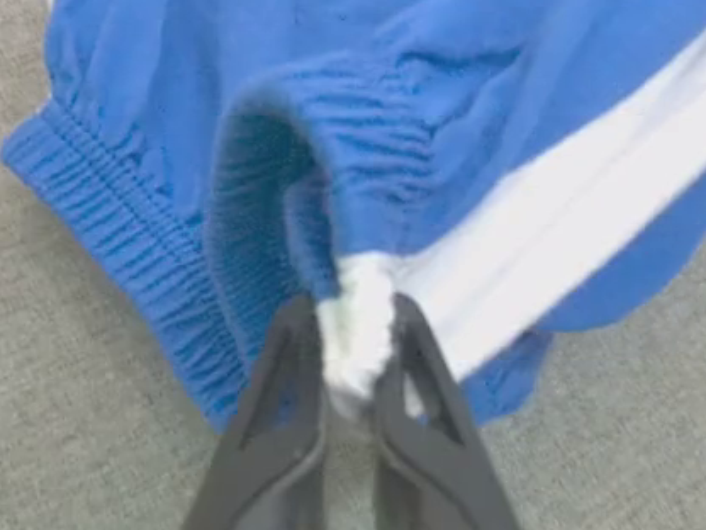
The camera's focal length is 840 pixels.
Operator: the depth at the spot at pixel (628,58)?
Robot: 4.9 inches.
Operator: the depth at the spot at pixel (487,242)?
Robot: 4.5 inches.
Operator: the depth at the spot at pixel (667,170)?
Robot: 4.6 inches.
